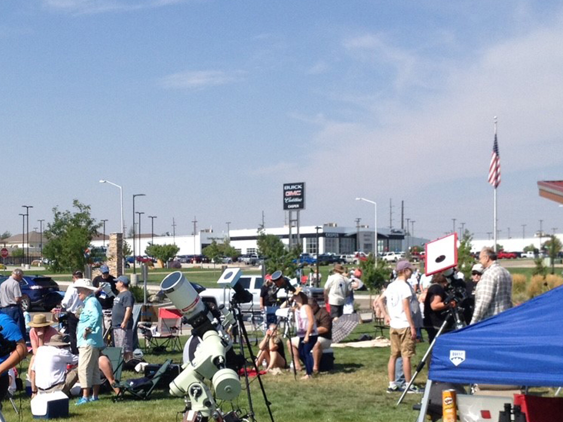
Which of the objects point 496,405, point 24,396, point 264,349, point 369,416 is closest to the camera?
point 496,405

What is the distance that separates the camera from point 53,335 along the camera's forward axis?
12.7m

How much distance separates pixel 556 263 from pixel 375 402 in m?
65.5

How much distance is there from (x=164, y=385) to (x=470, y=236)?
46877 millimetres

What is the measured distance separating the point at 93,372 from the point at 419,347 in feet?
25.4

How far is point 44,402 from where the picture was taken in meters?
11.3

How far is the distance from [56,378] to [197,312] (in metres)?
6.72

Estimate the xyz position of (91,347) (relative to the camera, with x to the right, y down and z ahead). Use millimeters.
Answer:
(-2734, 1972, 12809)

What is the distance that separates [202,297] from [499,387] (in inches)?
146

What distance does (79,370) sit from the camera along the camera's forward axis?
41.9 feet

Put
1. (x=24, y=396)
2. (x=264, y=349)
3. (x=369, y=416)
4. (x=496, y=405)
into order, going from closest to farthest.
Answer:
(x=496, y=405), (x=369, y=416), (x=24, y=396), (x=264, y=349)

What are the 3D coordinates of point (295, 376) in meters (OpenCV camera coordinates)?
(0.25, 2.89, 15.63)

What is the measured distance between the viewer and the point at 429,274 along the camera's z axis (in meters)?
12.6

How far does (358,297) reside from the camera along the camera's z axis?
3907 centimetres

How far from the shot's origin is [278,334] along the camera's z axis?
55.9ft

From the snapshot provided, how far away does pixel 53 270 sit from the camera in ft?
156

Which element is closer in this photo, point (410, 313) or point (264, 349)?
point (410, 313)

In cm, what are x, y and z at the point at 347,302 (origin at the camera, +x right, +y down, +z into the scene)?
(151, 212, 2082)

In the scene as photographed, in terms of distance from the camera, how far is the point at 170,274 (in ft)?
18.8

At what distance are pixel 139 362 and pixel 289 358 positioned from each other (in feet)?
17.0

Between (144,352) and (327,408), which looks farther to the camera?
(144,352)

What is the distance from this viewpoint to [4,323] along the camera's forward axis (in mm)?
7129

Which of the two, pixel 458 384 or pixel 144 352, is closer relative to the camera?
pixel 458 384
